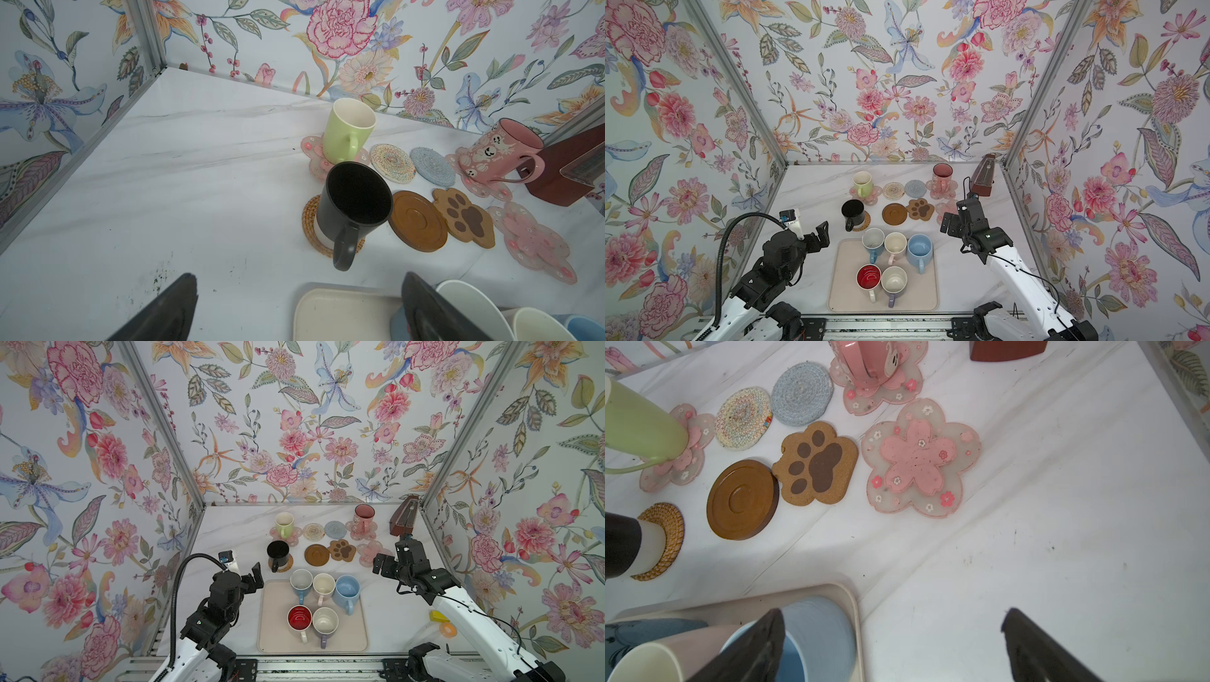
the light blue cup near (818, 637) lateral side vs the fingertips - left
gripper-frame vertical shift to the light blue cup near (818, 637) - down by 10.9 centimeters
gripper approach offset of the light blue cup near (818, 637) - 6.3 centimeters
